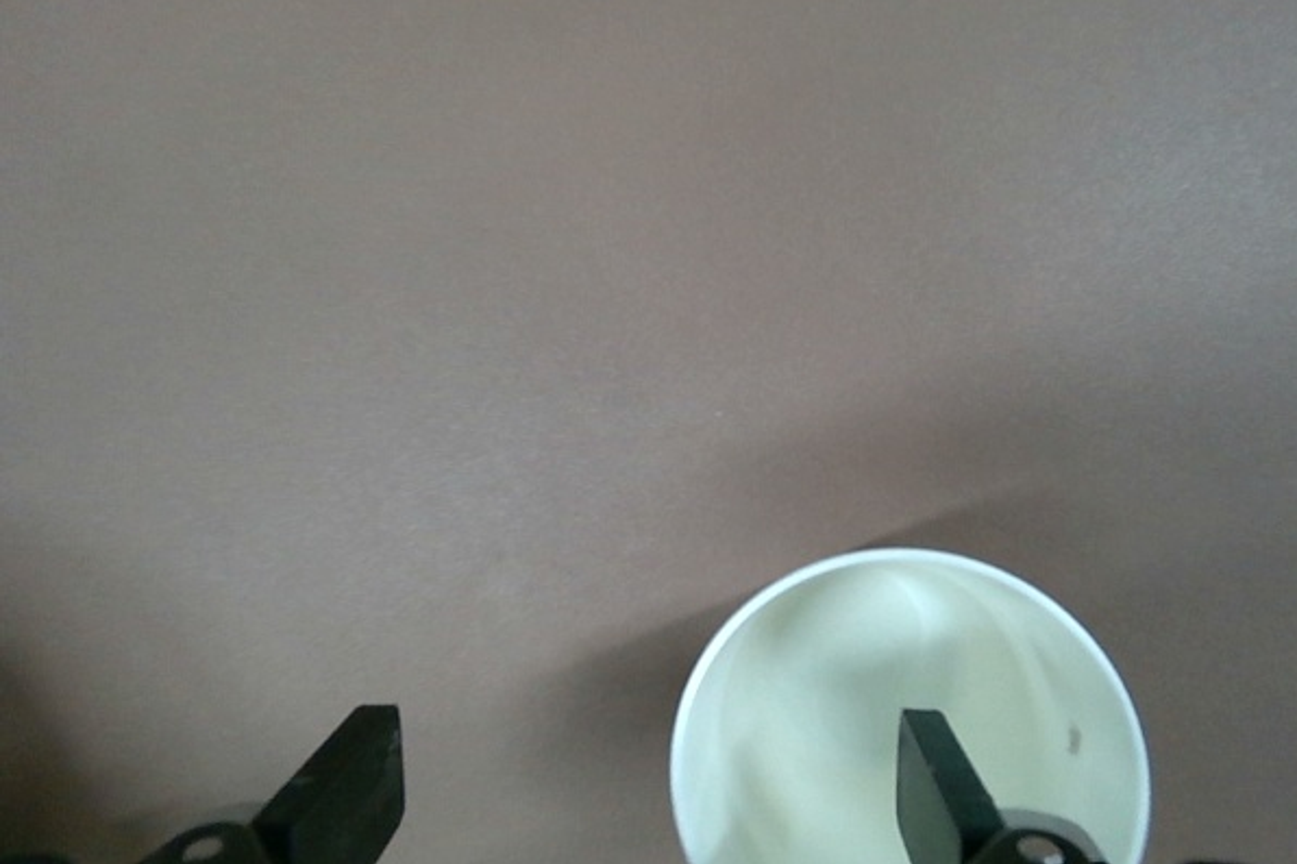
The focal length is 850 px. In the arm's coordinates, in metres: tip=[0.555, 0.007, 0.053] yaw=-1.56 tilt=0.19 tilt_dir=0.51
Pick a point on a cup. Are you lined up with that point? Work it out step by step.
Cup: at (786, 732)
Spot straight below the gripper: (685, 690)
Error right in the image ≈ 0.026 m
Error up in the image ≈ -0.008 m
Image right, in the arm's axes = (cos(yaw), sin(yaw)) = (cos(-1.56), sin(-1.56)) = (0.011, -1.000)
Image up, in the arm's axes = (-sin(yaw), cos(yaw)) = (1.000, 0.011)
Move = error right * image right + error up * image up = 0.026 * (0.011, -1.000) + (-0.008) * (1.000, 0.011) = (-0.008, -0.026) m
New position = tip + move = (0.555, 0.007) + (-0.008, -0.026) = (0.547, -0.019) m
Distance to move = sqrt((-0.008)^2 + (-0.026)^2) = 0.027 m
Lined up (within 0.02 m)? 0.027 >= 0.02, so no
